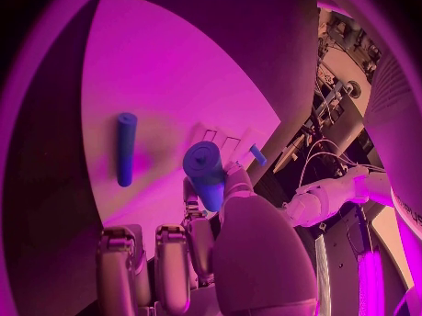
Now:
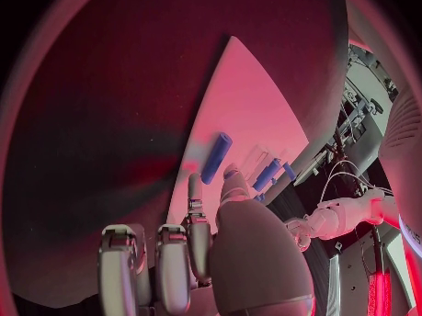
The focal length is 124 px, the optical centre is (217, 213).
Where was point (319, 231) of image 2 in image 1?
[299, 219]
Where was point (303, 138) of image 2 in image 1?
[273, 114]
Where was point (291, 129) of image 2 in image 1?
[252, 101]
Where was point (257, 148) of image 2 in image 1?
[201, 126]
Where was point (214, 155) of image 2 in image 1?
[121, 147]
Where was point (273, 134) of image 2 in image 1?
[223, 106]
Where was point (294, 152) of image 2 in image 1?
[263, 132]
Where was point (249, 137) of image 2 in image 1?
[181, 112]
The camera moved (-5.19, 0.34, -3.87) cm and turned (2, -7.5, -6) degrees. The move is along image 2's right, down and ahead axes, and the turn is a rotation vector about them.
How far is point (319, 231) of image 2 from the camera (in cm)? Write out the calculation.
Same point in image 1: (299, 219)
Lens distortion: too large to triangulate
Estimated depth ≈ 32.1 cm
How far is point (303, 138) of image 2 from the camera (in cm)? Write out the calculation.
Same point in image 1: (273, 114)
Lens distortion: too large to triangulate
Estimated depth ≈ 24.7 cm
